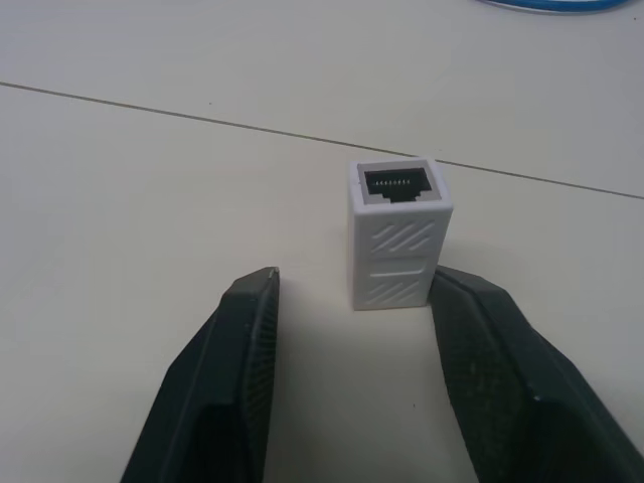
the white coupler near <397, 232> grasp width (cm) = 2.1
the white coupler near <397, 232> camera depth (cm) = 8.3
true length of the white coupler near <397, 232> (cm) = 3.6
